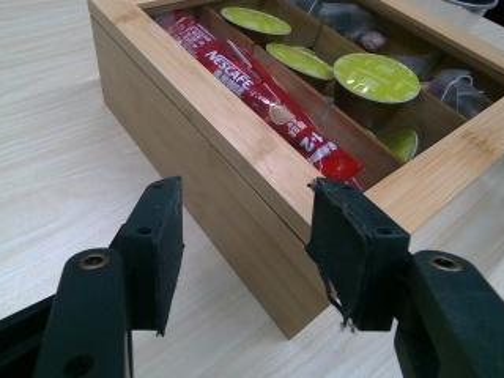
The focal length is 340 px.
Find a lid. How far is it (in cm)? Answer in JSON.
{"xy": [369, 74], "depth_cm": 21.0}
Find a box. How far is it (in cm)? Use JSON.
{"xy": [205, 140], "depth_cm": 16.9}
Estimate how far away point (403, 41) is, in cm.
27.3
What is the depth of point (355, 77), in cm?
20.9
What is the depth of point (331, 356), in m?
0.185
